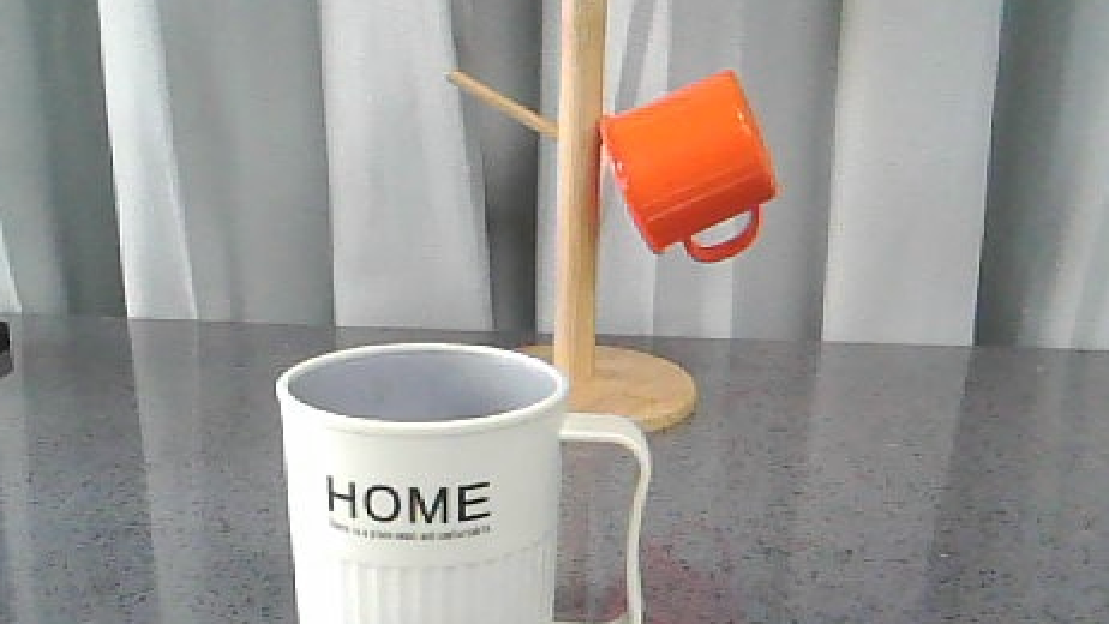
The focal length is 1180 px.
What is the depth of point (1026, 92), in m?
0.701
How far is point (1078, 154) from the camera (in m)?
0.702
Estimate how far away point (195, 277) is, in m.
0.756
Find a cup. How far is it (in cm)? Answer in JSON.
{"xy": [690, 159], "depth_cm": 55.6}
